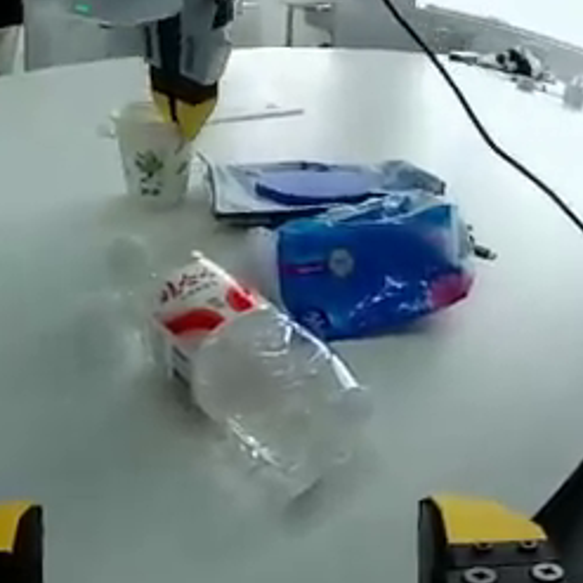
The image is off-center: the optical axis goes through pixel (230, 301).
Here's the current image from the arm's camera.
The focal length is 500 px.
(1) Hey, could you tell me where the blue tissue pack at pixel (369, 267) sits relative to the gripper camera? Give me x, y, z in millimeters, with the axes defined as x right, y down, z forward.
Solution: 90, -13, 312
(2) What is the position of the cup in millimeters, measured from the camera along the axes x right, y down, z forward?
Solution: -61, -112, 391
